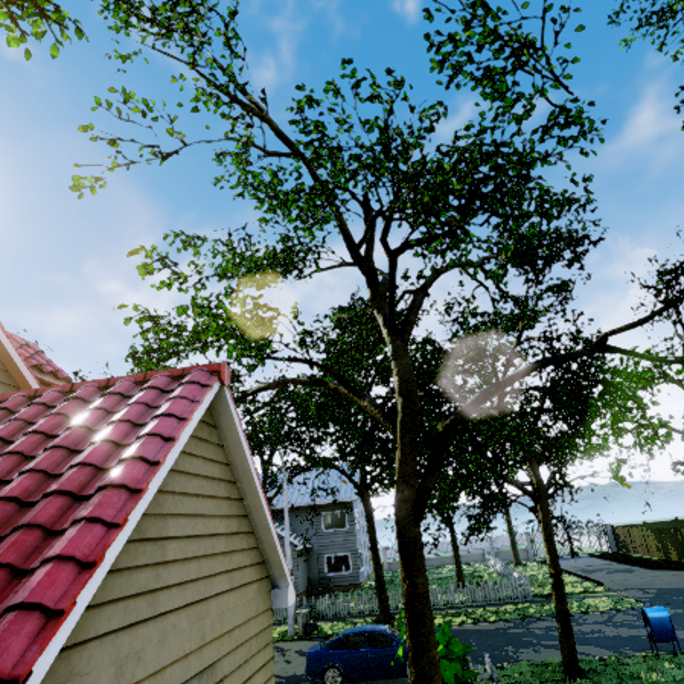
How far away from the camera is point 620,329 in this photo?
833 centimetres

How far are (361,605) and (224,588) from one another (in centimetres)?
2442

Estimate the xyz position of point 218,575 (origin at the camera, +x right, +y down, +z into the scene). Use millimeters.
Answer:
(-1683, 3202, 6822)

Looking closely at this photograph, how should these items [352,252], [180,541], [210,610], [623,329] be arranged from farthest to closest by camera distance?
1. [352,252]
2. [623,329]
3. [210,610]
4. [180,541]

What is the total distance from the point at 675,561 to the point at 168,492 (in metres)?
39.5

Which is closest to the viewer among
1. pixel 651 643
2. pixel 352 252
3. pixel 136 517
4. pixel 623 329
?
pixel 136 517

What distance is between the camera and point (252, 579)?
7.99 meters

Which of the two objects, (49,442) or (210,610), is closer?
(49,442)

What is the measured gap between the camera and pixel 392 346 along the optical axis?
898 cm

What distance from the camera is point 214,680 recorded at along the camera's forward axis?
244 inches

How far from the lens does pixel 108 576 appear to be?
455 centimetres

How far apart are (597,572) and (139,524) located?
3671 cm

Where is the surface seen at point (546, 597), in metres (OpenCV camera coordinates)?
(10.76, 13.41, 25.42)

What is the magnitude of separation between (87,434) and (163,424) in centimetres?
102

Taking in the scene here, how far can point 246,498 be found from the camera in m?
8.08

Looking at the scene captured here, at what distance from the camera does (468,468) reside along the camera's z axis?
11526mm

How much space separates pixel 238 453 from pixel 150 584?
8.69 ft

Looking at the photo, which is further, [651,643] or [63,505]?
[651,643]

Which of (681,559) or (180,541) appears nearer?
(180,541)

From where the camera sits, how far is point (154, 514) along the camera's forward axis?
545 centimetres

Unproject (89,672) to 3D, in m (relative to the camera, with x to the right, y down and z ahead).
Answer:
(-2.07, 2.71, 4.12)

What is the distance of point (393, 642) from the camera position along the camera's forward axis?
16.3 meters

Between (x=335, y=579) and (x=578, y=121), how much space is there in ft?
118
